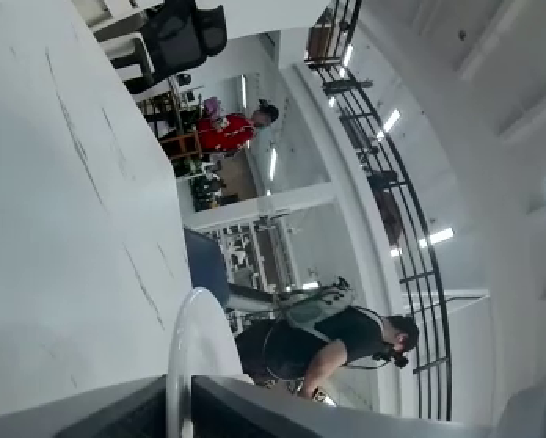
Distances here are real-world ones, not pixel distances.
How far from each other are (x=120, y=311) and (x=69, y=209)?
0.372 feet

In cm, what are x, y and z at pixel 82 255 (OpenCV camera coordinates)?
(-15.6, 2.6, 15.3)

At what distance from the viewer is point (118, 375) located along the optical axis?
0.493ft

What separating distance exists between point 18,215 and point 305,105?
416.1cm

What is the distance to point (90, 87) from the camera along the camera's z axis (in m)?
0.236

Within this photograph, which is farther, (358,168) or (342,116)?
(342,116)

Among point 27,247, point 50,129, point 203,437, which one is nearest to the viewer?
point 203,437

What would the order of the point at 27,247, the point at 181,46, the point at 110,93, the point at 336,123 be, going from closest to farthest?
the point at 27,247 → the point at 110,93 → the point at 181,46 → the point at 336,123

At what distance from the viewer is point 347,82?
4.444 m

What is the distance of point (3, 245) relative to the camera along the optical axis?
7.7cm

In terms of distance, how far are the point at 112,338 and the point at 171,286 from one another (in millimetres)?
220

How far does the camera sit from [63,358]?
9.7 centimetres

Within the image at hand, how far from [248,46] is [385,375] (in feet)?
18.860

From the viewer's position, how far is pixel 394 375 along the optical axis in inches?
108.20

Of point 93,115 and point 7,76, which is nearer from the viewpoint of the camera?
point 7,76

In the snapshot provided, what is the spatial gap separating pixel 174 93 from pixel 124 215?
1.630m

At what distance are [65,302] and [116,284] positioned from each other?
3.24 inches

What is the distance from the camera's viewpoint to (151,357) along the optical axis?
225 mm

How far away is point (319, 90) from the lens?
12.594 feet

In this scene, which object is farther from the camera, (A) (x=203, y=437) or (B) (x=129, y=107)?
(B) (x=129, y=107)

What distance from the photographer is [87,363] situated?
117 mm

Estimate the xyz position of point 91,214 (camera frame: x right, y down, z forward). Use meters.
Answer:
(-0.169, -0.011, 0.184)

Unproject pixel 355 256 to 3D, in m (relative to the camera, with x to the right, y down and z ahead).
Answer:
(1.070, 0.456, 3.161)
